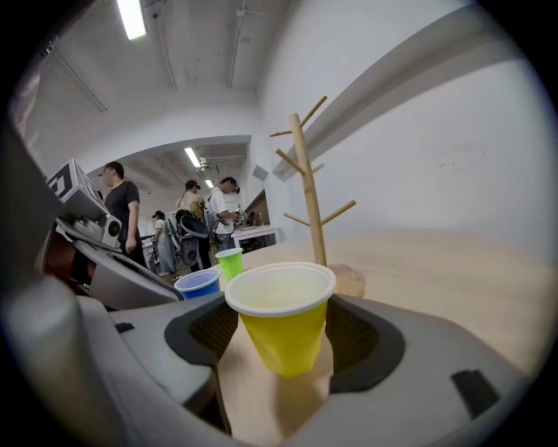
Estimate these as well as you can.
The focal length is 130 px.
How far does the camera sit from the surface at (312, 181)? It's roughly 22.3 cm from the lens.
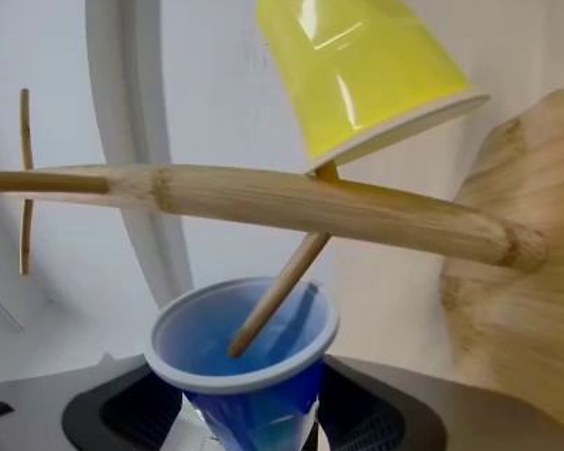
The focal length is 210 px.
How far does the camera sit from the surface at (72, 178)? It's roughly 6.1 cm from the lens.
